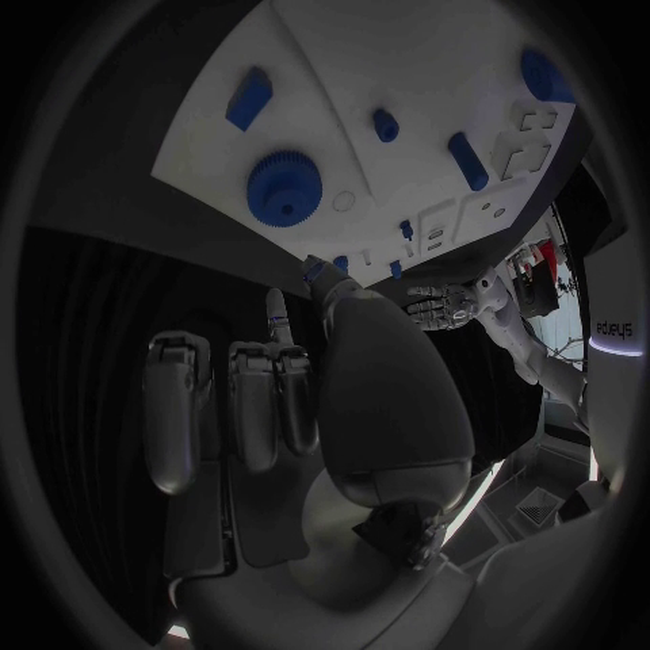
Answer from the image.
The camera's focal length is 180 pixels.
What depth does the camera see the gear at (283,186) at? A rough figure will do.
about 11 cm
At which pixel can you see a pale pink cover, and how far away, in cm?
no pale pink cover visible
